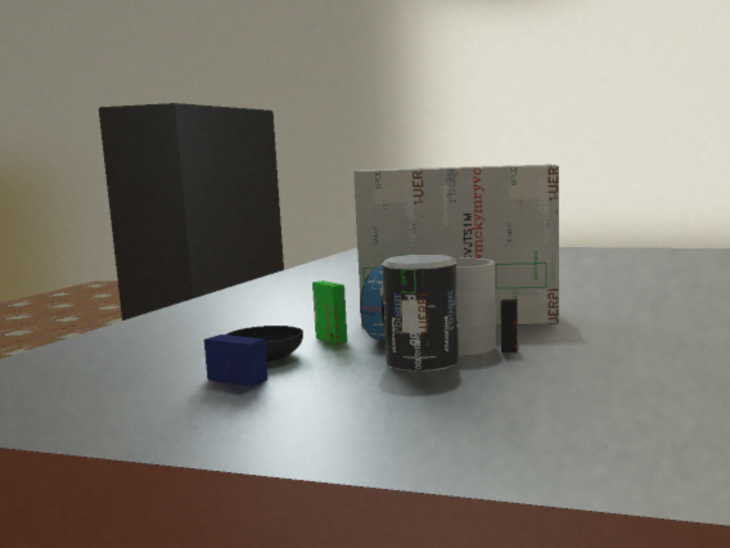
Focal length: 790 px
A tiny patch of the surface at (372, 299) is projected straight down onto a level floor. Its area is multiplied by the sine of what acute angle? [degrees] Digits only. 18
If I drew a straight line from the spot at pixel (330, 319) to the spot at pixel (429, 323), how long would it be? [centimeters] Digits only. 18
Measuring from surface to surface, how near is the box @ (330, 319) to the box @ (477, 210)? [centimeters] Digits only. 5
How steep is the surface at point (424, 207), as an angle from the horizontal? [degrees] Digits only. 90
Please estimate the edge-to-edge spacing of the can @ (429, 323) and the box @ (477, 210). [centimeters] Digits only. 14
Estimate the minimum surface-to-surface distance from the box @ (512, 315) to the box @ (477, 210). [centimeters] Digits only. 13
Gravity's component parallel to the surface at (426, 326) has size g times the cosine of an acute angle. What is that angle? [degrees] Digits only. 0
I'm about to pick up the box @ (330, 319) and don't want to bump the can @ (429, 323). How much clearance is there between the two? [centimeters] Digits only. 10
